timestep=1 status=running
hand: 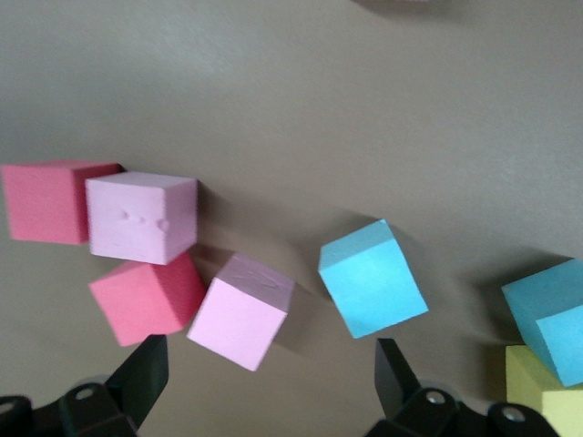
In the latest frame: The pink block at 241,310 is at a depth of 10.5 inches.
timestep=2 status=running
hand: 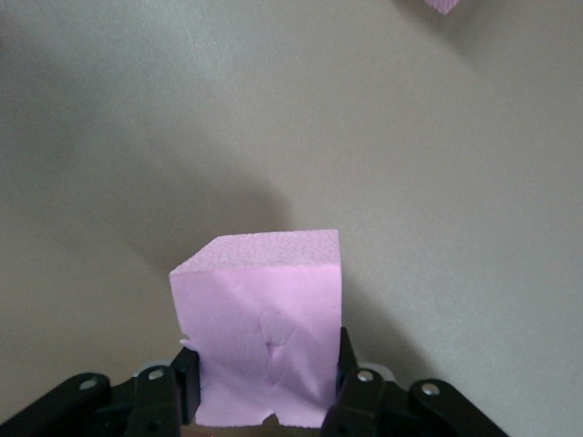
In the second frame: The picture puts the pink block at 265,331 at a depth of 4.7 inches.
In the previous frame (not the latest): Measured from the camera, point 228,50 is 11.2 inches away.
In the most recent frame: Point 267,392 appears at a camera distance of 5.0 inches.
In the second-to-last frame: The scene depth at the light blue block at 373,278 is 9.9 inches.
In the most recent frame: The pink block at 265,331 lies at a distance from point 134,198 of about 5.8 inches.
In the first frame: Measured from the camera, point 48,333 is 14.8 inches away.
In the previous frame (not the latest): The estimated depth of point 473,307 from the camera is 12.1 inches.
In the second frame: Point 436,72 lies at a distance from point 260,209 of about 5.7 inches.
